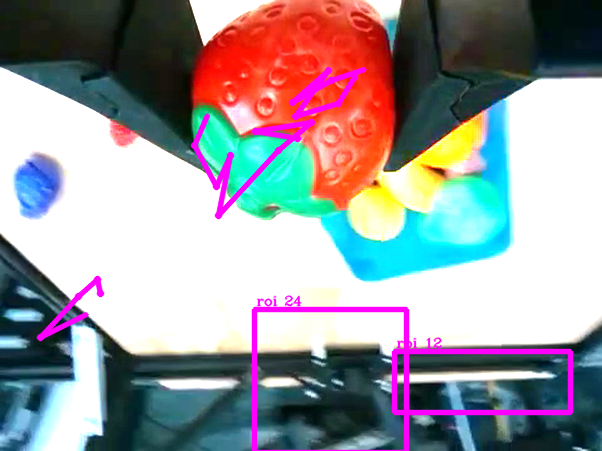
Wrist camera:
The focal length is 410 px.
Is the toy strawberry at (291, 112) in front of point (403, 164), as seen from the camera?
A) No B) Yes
B
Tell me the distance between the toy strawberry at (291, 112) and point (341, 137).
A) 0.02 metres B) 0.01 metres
B
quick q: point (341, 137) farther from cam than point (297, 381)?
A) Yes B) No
B
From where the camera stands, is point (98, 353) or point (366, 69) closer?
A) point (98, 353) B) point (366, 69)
B
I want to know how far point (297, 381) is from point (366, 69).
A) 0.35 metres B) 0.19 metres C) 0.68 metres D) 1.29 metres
C
